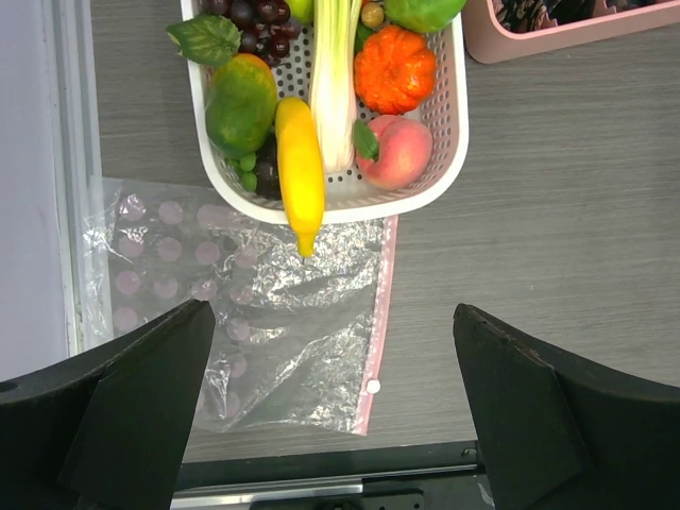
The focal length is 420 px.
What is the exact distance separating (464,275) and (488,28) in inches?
9.90

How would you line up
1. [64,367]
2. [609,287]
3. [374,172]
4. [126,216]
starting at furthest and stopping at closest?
[609,287] > [126,216] > [374,172] > [64,367]

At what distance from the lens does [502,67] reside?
46.5 centimetres

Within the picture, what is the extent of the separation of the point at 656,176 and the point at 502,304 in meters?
0.237

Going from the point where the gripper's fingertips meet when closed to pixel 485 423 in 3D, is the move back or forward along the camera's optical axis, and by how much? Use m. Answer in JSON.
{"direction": "back", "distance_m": 0.032}

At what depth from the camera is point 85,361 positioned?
8.8 centimetres

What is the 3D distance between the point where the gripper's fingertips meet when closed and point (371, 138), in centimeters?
27.9

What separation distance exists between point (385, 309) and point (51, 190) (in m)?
0.387

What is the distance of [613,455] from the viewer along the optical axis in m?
0.063

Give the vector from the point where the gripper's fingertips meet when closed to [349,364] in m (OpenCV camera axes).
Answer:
(0.012, 0.103, 0.320)

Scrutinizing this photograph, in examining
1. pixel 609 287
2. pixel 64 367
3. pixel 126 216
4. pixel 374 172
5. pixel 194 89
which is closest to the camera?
pixel 64 367

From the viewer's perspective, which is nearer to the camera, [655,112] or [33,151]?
[33,151]

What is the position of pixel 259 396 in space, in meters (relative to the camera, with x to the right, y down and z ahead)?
(-0.091, 0.156, 0.465)

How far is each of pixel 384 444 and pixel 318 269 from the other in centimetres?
21.6

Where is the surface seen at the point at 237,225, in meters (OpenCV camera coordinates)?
(-0.112, -0.034, 0.453)

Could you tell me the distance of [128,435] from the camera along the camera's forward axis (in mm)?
89

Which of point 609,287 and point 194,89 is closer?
point 194,89

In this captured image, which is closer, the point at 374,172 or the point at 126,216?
the point at 374,172

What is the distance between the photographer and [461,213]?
46.9 centimetres

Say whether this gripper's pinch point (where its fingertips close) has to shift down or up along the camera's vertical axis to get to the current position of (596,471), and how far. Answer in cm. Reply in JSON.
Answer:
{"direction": "down", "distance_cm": 1.7}

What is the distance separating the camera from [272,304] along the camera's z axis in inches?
18.13

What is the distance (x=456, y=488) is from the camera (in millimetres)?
482

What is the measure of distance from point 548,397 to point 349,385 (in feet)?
1.332

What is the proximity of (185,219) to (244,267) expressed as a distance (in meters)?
0.082

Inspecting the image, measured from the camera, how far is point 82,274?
17.85 inches

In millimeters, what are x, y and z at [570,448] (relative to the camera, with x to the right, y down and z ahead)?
(42, 35, 75)

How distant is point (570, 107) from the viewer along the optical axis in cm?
47.3
